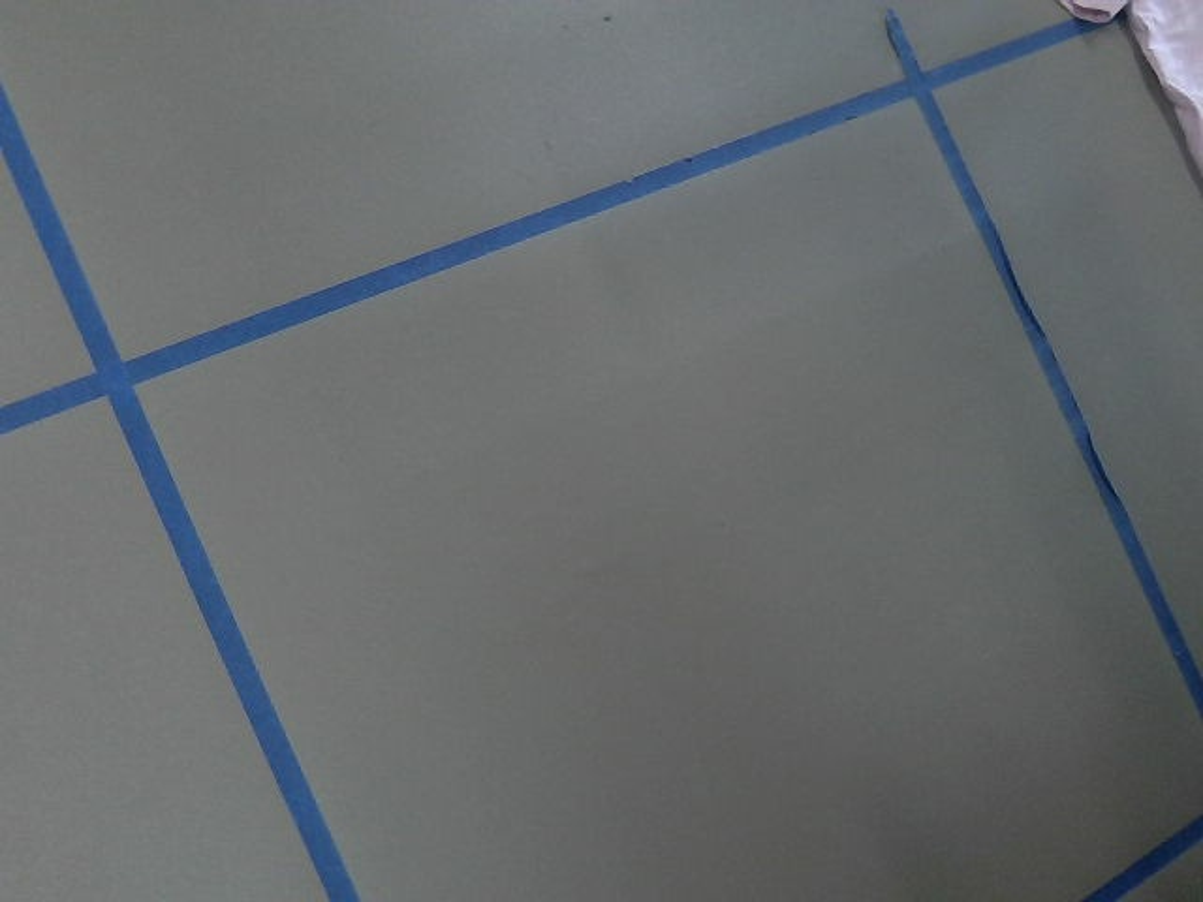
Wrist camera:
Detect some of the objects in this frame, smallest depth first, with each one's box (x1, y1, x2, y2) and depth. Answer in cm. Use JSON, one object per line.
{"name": "blue tape", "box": [0, 374, 103, 434], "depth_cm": 34.4}
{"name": "blue tape", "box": [0, 88, 357, 902], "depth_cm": 34.7}
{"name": "blue tape", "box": [11, 21, 1103, 428], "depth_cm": 35.6}
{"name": "blue tape", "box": [1083, 817, 1203, 902], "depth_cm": 43.2}
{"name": "pink cloth", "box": [1060, 0, 1203, 173], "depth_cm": 48.6}

